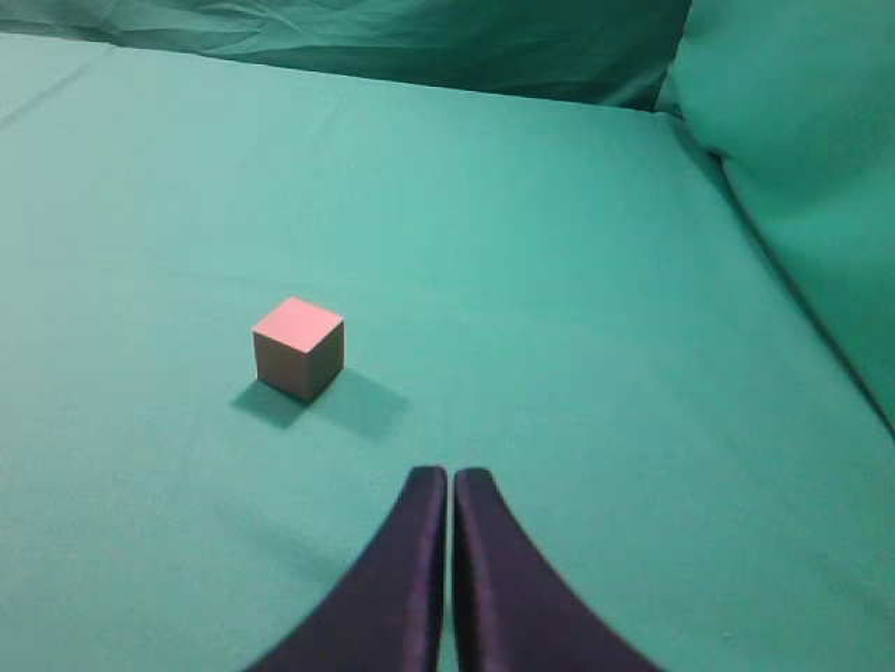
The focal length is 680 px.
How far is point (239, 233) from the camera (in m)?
0.412
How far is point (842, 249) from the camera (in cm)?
36.6
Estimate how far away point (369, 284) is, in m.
0.385
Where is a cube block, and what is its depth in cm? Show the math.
Location: (299, 339)
Edges: (254, 328), (343, 367)
Size in the image = √((343 − 254)² + (367 − 328)²) = 97 px
Real size ≈ 4.6 cm
Depth = focal length × real size ÷ size in the image = 680 × 4.6 ÷ 97 = 32.2 cm
